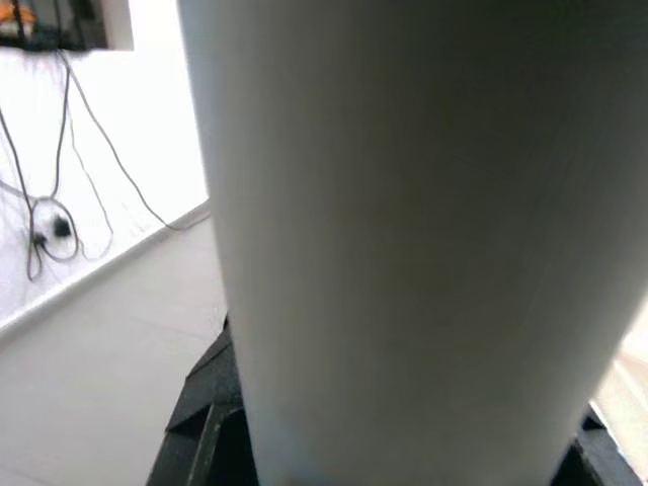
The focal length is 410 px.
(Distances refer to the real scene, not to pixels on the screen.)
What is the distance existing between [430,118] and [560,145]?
0.042 ft

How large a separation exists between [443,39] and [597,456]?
0.064 metres

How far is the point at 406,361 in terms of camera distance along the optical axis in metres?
0.049

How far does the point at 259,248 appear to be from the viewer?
4.8 cm

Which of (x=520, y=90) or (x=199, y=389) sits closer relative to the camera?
(x=520, y=90)

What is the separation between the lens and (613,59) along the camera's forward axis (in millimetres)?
36

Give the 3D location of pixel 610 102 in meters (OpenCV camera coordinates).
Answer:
(0.026, -0.012, 0.037)

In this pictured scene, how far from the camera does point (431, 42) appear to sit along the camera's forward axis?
35mm

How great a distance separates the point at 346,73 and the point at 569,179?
24 millimetres

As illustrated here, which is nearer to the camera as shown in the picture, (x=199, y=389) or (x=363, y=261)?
(x=363, y=261)

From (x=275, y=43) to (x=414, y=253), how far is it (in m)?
0.025

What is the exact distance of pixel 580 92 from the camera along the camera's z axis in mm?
37

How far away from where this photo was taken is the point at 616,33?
35mm

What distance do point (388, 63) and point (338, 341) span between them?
0.031 m

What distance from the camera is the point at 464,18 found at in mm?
35

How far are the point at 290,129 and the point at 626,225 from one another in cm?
3.7

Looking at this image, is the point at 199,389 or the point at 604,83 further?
the point at 199,389

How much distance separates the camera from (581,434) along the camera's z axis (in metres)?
0.063

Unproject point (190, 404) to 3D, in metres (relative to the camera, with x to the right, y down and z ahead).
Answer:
(-0.022, 0.027, 0.067)

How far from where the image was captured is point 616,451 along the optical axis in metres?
0.062

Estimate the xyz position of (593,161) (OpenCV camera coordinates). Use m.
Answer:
(0.026, -0.007, 0.039)
